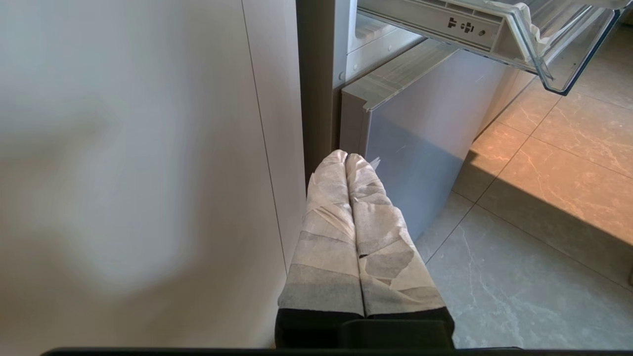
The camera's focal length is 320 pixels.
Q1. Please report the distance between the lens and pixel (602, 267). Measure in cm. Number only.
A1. 111.1

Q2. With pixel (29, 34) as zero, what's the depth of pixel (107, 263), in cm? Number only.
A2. 13.0

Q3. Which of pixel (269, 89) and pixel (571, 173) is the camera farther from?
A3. pixel (571, 173)

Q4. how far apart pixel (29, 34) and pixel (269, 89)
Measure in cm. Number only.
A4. 20.8

